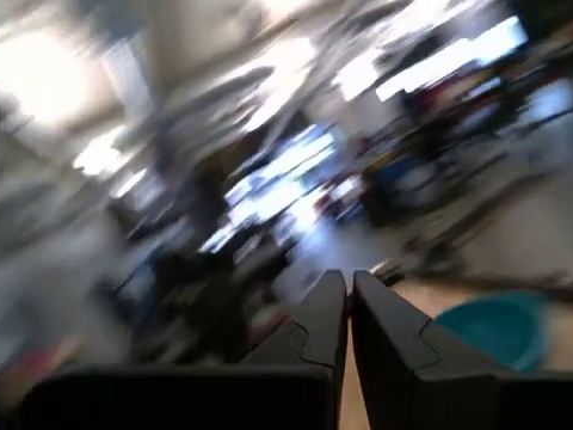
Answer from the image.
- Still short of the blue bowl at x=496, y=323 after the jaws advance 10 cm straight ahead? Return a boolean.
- true
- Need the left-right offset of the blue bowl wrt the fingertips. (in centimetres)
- right: 18.0 cm
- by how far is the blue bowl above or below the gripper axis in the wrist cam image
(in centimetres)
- down: 18.8 cm
